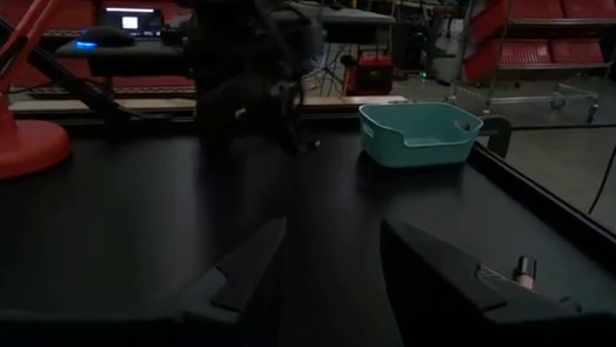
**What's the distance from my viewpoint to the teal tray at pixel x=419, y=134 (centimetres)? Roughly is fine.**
The teal tray at pixel x=419, y=134 lies at roughly 60 centimetres from the camera.

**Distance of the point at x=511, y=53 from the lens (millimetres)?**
The point at x=511, y=53 has a depth from the camera of 3029 millimetres.

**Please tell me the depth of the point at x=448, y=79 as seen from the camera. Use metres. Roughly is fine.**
From the lens, the point at x=448, y=79 is about 3.87 metres away.

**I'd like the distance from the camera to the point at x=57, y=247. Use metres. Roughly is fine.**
The estimated depth of the point at x=57, y=247 from the camera is 0.33 metres.

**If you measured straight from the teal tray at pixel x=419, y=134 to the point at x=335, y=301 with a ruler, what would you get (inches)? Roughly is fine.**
Taking depth into account, the teal tray at pixel x=419, y=134 and the point at x=335, y=301 are 14 inches apart.

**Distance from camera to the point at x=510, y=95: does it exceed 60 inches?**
yes

